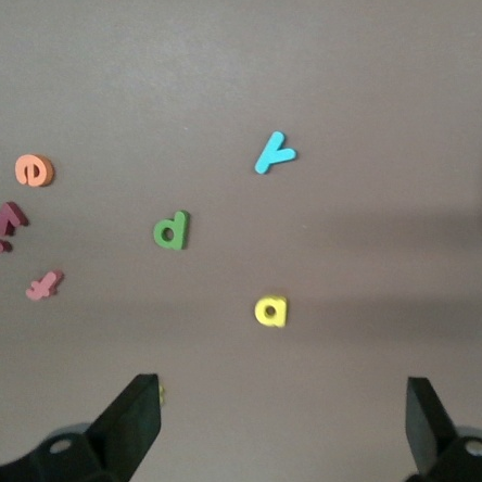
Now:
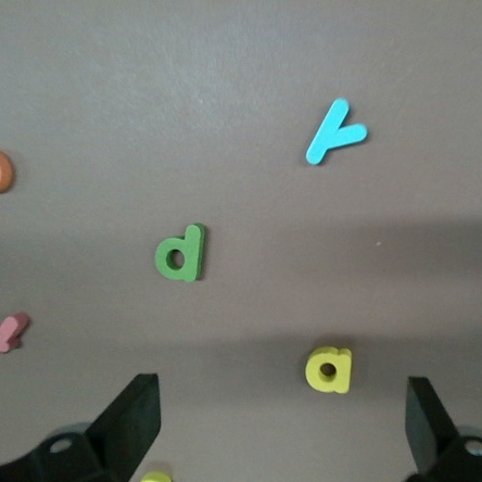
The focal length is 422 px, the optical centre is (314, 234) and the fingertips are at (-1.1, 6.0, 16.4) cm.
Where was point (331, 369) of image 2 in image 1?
[273, 310]
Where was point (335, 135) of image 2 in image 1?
[275, 154]
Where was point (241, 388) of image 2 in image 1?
[211, 323]
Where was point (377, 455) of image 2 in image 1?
[304, 369]
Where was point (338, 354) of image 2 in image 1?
[277, 300]
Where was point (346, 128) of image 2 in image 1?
[282, 150]
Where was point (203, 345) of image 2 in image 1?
[186, 295]
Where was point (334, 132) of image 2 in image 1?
[274, 153]
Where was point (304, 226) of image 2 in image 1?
[255, 214]
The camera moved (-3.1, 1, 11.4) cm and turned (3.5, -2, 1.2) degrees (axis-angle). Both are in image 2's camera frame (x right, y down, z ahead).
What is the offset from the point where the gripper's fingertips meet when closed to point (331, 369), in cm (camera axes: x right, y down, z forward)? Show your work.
In image 1: (273, 310)
Lens distortion: small
Without the rotation = (273, 310) rotated by (-3.5, 2, -1.2) degrees = (289, 337)
Disparity in x = 289 - 331 = -42 px
Pixels from centre = 289 - 314 = -25 px
Depth = (focal length * move right - pixels from centre * move ahead) / disparity = (422 * (-3.1) - (-25) * 11.4) / (-42) = (-1308.2 - (-285)) / (-42) = -1023.2 / (-42) = 24.4 cm
Right of the camera = (x - centre x) * depth / focal length = (331 - 314) * 24.4 / 422 = 1.0 cm
Down from the camera = (y - centre y) * depth / focal length = (369 - 234) * 24.4 / 422 = 7.8 cm
Offset = (right, down, depth) - fingertips = (1.0, 7.8, 24.4) - (-1.1, 6.0, 16.4) = (2.1, 1.8, 8.0) cm
Between the fingers? no
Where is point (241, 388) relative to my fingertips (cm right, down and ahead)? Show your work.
In image 1: (211, 323)
Lens distortion: small
Without the rotation = (211, 323) rotated by (-3.5, 2, -1.2) degrees = (227, 352)
Disparity in y = 352 - 388 = -36 px
Pixels from centre = 352 - 234 = 118 px
Depth = (focal length * move down - pixels from centre * move ahead) / disparity = (422 * 1 - 118 * 11.4) / (-36) = (422 - 1345.2) / (-36) = -923.2 / (-36) = 25.6 cm
Right of the camera = (x - centre x) * depth / focal length = (241 - 314) * 25.6 / 422 = -4.4 cm
Down from the camera = (y - centre y) * depth / focal length = (388 - 234) * 25.6 / 422 = 9.3 cm
Offset = (right, down, depth) - fingertips = (-4.4, 9.3, 25.6) - (-1.1, 6.0, 16.4) = (-3.3, 3.3, 9.2) cm
Between the fingers? no
